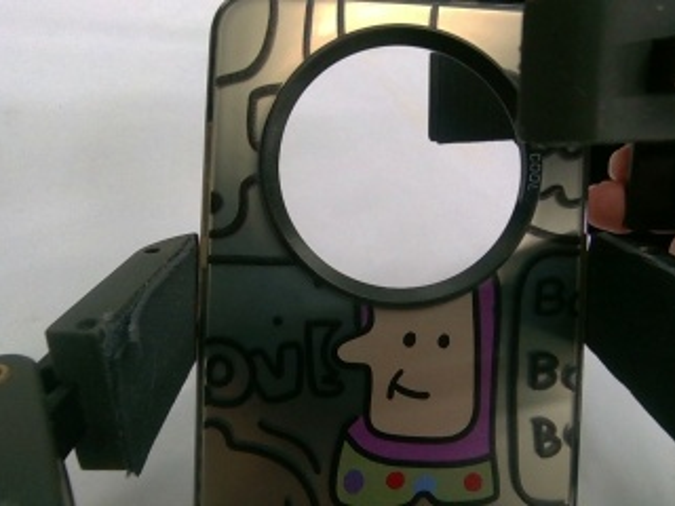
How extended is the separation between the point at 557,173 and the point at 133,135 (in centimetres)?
17.7

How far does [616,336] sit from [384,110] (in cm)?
27.8

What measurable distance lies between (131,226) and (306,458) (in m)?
0.129

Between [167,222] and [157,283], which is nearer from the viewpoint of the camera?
[157,283]

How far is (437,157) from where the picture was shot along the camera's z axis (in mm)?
345

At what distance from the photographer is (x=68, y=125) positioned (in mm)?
185

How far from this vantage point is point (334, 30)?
0.275 ft

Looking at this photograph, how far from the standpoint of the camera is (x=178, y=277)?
0.263ft

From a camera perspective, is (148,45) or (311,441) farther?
(148,45)

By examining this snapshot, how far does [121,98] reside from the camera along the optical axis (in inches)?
8.14

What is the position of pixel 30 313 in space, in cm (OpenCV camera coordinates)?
(-9.7, 1.9, 14.4)

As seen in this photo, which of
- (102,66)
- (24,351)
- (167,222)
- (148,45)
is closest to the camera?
(24,351)

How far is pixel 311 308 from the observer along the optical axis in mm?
85

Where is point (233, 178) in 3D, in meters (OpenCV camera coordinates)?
(-0.019, -0.014, 0.084)

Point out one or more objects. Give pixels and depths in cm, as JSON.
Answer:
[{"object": "case", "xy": [393, 317], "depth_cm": 8.5}]

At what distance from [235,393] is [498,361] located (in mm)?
49

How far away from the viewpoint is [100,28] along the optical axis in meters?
0.220

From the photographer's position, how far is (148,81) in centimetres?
22.1
